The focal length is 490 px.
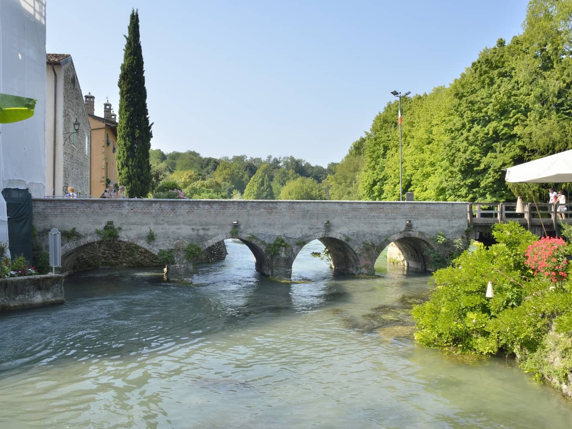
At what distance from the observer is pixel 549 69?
85.5 feet

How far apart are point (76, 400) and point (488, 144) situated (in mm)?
25437

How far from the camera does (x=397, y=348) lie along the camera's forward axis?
462 inches

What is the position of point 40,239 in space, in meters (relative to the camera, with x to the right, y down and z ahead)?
(-9.26, 0.95, 18.39)

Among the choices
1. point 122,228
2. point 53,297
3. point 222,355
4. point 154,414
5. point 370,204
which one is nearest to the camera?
point 154,414

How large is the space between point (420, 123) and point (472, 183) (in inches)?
486

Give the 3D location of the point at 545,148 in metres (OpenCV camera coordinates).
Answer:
(12.88, -3.29, 24.76)

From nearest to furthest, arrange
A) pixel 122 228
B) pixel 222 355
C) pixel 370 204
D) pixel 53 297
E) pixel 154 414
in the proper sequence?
pixel 154 414, pixel 222 355, pixel 53 297, pixel 122 228, pixel 370 204

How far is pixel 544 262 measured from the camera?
9418 mm

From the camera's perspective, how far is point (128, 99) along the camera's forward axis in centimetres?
2956

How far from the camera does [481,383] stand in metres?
9.49

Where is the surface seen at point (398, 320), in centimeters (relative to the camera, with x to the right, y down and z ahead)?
(327, 310, 1445)

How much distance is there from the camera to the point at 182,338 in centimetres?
1253

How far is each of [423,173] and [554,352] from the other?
29087mm

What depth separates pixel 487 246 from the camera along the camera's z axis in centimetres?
2612

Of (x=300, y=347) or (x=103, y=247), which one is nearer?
(x=300, y=347)

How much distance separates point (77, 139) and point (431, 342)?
21.4 metres

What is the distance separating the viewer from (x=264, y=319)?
14.7 metres

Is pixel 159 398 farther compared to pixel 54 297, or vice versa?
pixel 54 297

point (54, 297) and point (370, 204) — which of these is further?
point (370, 204)

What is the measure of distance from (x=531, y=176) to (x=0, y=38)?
54.9 ft

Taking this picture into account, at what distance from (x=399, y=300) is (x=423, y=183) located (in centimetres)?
2019

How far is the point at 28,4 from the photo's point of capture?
61.7 ft
